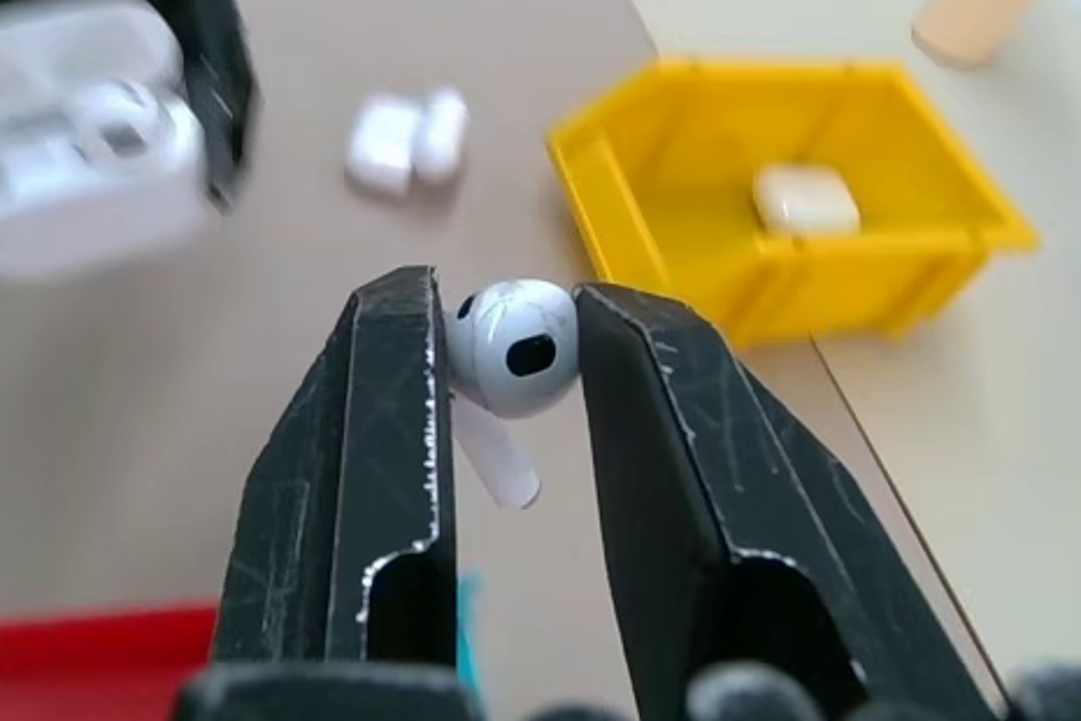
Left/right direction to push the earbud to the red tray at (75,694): left.
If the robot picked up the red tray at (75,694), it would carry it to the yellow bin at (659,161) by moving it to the right in the frame.
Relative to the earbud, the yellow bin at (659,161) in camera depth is farther.
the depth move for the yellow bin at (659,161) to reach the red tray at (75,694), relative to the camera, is closer
